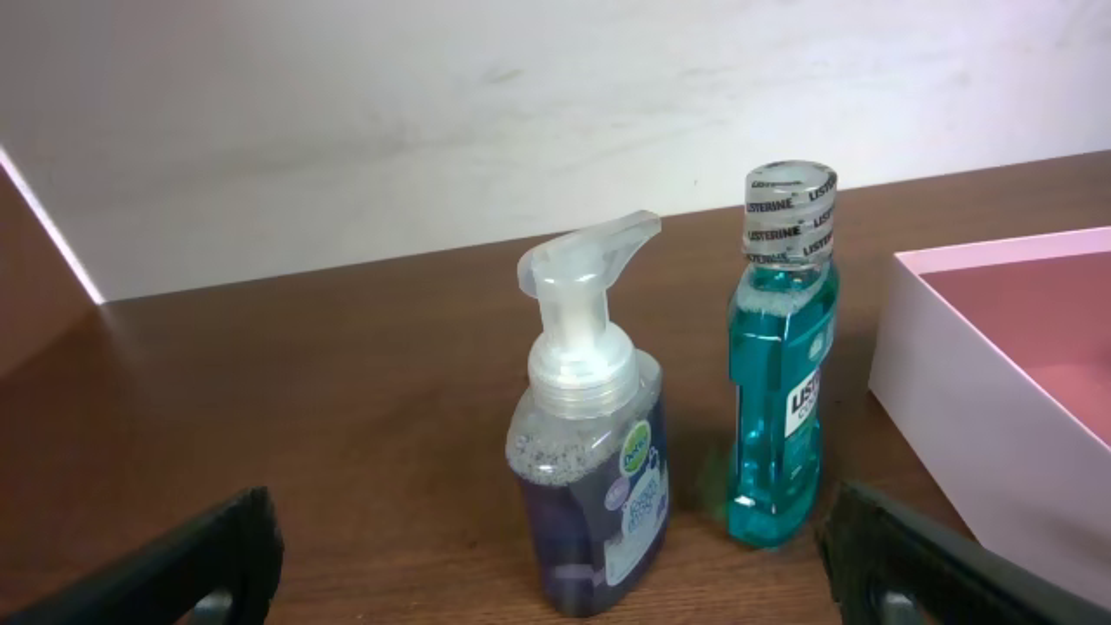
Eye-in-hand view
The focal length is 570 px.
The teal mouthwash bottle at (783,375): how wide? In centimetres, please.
3.7 centimetres.
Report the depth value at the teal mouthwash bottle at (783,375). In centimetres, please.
21.1 centimetres.
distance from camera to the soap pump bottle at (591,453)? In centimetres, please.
20.3 centimetres.
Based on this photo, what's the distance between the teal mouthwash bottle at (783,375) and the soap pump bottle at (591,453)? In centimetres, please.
7.8 centimetres.
